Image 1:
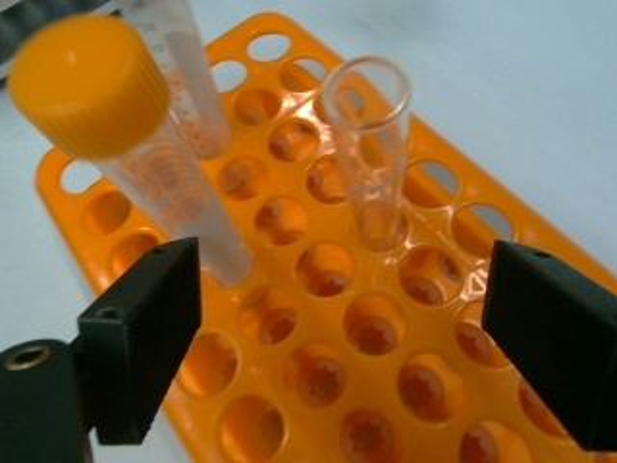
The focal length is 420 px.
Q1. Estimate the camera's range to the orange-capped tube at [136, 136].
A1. About 0.060 m.

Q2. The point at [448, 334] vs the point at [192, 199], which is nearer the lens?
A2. The point at [192, 199].

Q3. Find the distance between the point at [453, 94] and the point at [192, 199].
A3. About 0.174 m.

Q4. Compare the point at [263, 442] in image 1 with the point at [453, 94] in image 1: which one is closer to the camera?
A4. The point at [263, 442] in image 1.

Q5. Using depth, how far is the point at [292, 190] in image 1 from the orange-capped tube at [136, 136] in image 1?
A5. About 0.084 m.

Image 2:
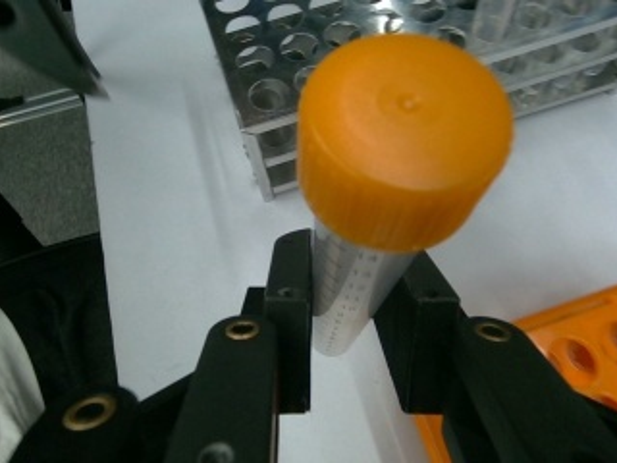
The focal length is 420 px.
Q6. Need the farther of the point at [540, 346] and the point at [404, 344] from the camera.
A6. The point at [540, 346].

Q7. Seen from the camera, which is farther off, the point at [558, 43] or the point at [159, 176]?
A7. The point at [159, 176].

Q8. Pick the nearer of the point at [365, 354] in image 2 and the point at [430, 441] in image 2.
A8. The point at [430, 441] in image 2.

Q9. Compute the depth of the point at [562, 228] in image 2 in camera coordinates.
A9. About 0.243 m.

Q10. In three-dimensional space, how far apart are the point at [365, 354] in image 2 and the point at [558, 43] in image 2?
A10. About 0.188 m.

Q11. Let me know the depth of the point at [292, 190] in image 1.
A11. About 0.142 m.

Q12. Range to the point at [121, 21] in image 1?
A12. About 0.061 m.

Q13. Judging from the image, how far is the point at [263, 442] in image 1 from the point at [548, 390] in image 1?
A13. About 0.073 m.

